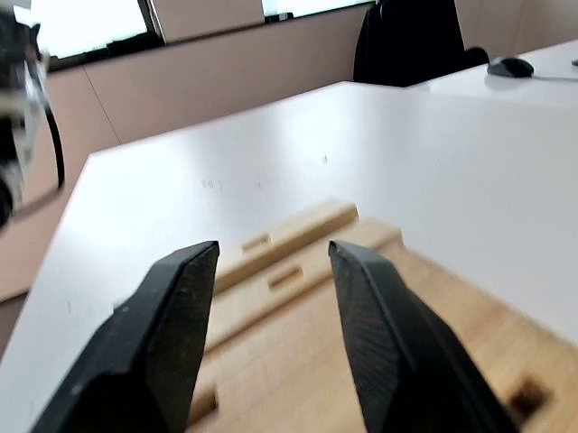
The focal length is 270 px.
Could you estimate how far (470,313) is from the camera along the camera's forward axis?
0.159 m

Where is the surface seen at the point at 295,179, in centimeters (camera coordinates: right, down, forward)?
(1.6, -7.5, 39.4)

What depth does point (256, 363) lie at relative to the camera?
0.161m

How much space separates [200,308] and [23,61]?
0.240 metres

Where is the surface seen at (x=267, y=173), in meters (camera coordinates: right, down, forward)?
(-0.026, -0.091, 0.427)

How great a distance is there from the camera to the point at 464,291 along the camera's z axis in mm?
171

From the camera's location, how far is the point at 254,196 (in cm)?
37.7

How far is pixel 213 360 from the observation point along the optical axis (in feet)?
0.549

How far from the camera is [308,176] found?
15.67 inches

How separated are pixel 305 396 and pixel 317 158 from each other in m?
0.367

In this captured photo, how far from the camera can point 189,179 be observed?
46.5 centimetres

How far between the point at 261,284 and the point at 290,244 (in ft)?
0.177

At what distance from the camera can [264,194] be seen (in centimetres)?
37.5

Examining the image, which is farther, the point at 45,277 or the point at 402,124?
the point at 402,124

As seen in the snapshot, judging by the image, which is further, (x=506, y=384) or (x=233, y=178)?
(x=233, y=178)

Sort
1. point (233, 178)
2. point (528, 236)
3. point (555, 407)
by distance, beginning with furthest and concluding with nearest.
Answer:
point (233, 178) > point (528, 236) > point (555, 407)

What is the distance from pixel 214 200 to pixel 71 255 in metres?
0.186

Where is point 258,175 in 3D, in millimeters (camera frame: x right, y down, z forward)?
(-40, -89, 429)

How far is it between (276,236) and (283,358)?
0.410 feet

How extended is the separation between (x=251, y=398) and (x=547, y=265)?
232mm

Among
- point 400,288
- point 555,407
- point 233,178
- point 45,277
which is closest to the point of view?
point 400,288

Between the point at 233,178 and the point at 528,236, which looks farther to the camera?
the point at 233,178

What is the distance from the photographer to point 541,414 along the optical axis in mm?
115
